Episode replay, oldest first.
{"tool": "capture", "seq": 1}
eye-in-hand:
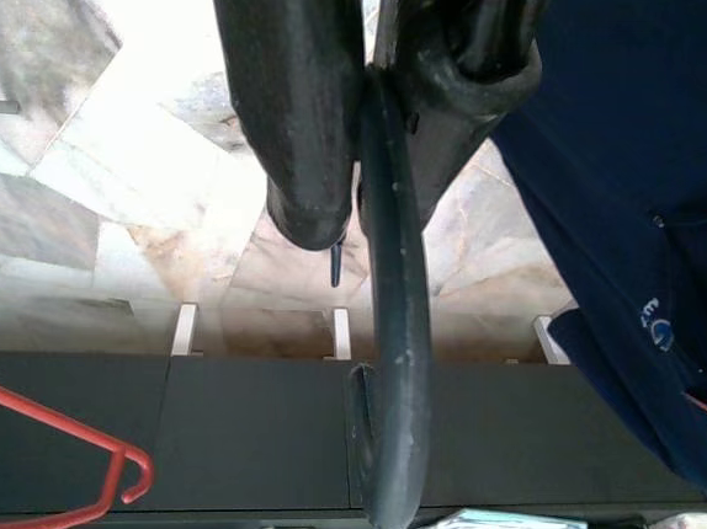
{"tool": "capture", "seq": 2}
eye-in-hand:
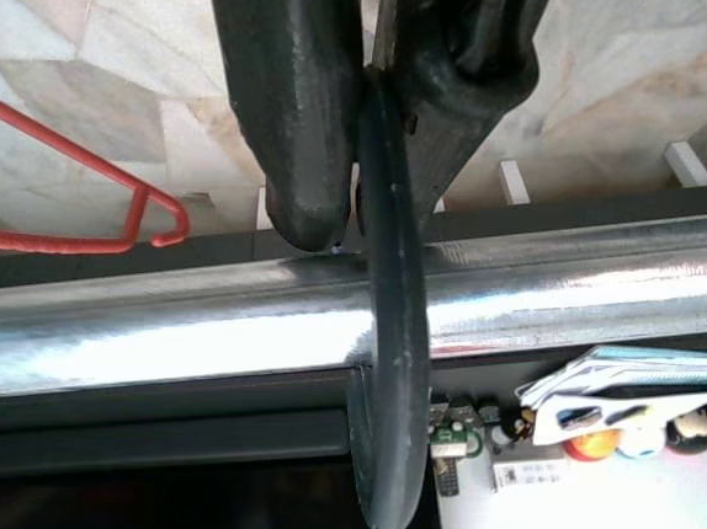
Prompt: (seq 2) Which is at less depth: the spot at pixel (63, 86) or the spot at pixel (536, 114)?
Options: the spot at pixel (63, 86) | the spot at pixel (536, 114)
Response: the spot at pixel (63, 86)

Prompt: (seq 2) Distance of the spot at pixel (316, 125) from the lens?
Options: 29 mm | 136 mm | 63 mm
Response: 63 mm

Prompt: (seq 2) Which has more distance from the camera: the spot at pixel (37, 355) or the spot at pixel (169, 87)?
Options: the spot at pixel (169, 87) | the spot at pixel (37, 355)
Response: the spot at pixel (169, 87)

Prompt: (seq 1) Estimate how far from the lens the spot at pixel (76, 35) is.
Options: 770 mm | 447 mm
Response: 770 mm

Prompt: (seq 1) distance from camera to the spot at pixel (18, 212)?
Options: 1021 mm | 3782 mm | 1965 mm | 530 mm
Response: 1021 mm

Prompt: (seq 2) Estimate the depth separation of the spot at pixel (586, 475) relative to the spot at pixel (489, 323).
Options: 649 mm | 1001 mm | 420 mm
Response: 1001 mm

